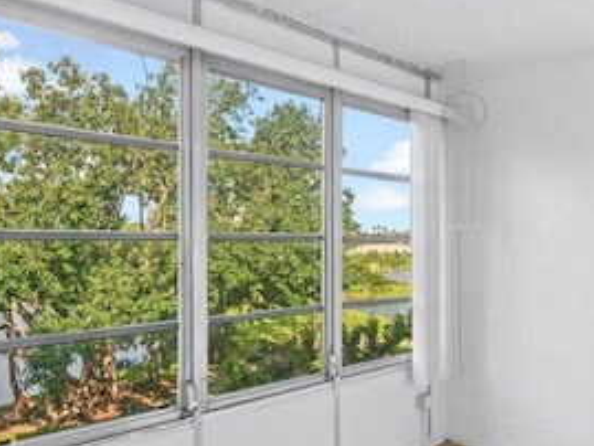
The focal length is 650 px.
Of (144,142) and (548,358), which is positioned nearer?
(144,142)

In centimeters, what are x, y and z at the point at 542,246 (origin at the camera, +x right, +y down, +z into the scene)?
(163, 16, 434)

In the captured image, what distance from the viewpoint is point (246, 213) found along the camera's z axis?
11.5 feet

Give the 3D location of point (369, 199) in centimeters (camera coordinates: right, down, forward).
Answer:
(48, -15, 434)

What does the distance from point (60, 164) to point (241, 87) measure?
117 cm

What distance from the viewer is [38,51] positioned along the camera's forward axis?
8.63 ft

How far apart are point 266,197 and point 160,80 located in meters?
0.90

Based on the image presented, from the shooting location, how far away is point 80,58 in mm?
2760

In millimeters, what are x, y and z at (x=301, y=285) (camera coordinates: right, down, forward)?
(23, 376, 3839)

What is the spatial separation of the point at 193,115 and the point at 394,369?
2264mm

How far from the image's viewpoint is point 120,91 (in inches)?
114

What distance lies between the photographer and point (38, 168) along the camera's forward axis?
8.54 ft

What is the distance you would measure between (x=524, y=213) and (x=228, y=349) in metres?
2.29

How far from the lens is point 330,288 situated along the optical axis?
397cm

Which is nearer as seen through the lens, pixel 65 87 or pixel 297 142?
pixel 65 87

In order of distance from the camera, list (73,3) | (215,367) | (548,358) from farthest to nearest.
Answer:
(548,358) → (215,367) → (73,3)

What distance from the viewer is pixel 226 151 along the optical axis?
3.36 meters

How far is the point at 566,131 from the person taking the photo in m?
4.23

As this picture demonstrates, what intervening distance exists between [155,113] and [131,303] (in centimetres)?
89

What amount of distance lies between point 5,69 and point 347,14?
184cm

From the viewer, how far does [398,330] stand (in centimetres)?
452

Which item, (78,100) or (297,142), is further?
(297,142)

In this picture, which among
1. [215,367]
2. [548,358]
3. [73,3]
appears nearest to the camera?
[73,3]
